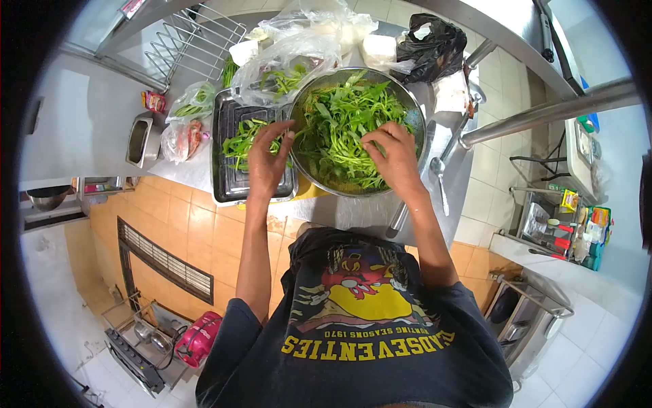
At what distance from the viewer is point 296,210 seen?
1.576 meters

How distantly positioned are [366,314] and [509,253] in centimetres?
153.9

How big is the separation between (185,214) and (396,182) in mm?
1808

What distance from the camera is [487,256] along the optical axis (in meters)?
1.392

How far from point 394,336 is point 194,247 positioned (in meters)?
1.833

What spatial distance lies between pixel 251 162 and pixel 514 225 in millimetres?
1964

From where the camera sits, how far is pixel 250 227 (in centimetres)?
34.1

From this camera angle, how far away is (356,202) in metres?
0.548

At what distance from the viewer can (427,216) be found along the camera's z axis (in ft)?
1.101

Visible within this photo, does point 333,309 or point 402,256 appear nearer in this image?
point 333,309

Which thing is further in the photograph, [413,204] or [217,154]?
[217,154]

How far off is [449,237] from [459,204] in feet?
0.340

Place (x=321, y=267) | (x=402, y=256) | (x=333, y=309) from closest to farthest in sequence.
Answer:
(x=333, y=309)
(x=321, y=267)
(x=402, y=256)

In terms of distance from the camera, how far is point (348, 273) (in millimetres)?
373

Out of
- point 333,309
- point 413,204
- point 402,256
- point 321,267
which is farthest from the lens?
point 402,256

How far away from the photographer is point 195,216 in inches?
56.42

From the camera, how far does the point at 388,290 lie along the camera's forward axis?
1.055ft

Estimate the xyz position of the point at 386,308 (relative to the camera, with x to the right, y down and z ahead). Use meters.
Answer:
(0.071, 0.153, 0.270)

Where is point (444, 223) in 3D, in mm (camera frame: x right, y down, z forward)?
(307, 59, 548)

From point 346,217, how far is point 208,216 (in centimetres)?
136.4

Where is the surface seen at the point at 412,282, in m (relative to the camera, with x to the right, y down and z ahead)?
(0.152, 0.162, 0.384)

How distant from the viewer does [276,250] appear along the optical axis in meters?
1.455

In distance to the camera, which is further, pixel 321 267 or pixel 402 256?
pixel 402 256
